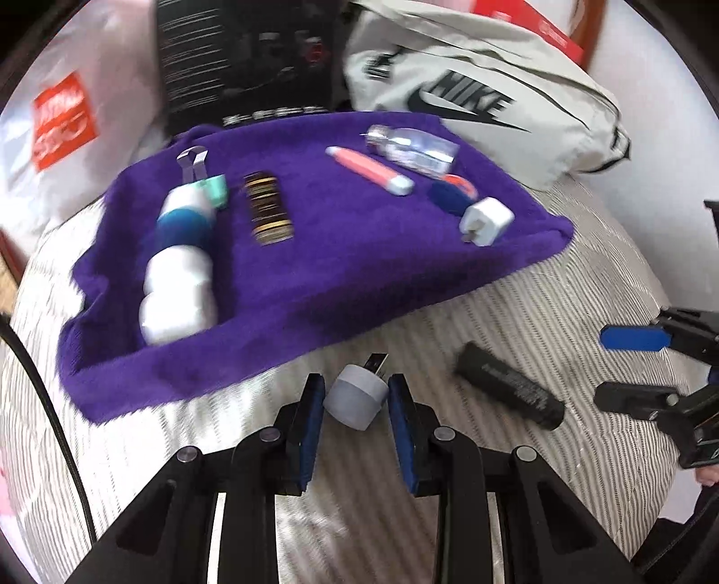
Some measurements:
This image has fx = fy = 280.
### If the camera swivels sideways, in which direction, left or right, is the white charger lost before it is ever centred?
left

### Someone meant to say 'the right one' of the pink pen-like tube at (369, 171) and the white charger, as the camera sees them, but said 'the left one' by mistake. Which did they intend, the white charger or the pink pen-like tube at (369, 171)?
the white charger

